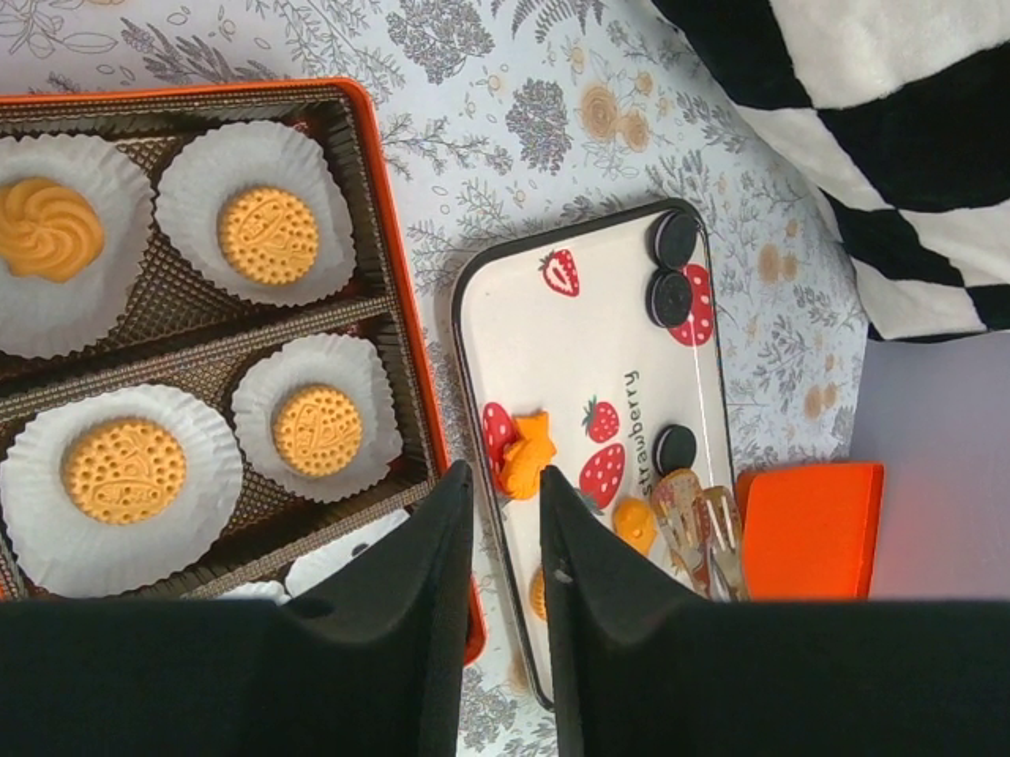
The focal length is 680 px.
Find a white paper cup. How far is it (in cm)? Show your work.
Position in the image: (29, 316)
Endpoints: (6, 352), (35, 138)
Size in the image = √((35 − 6)² + (352 − 138)²) = 216 px
Actual size ≈ 8.7 cm
Depth = focal length × actual size / size in the image = 680 × 8.7 / 216 = 27.4 cm
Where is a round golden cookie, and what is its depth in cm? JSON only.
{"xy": [127, 458], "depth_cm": 30.3}
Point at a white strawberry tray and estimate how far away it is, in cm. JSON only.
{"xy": [567, 354], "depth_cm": 49.4}
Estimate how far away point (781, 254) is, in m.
0.68
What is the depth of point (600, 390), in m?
0.52
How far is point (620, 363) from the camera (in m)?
0.53
